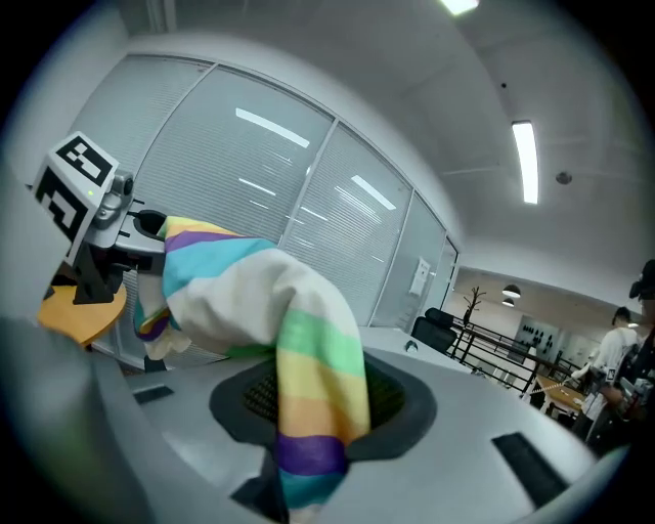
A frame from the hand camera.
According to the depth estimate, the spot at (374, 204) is 125.8 centimetres from the camera.
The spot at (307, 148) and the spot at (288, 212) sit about 47.7 centimetres from each other.
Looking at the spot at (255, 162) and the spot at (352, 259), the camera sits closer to the spot at (255, 162).
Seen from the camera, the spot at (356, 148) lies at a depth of 108.7 centimetres.
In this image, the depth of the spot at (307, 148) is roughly 91.4 centimetres.
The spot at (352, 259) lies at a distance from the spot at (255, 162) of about 98.8 centimetres.
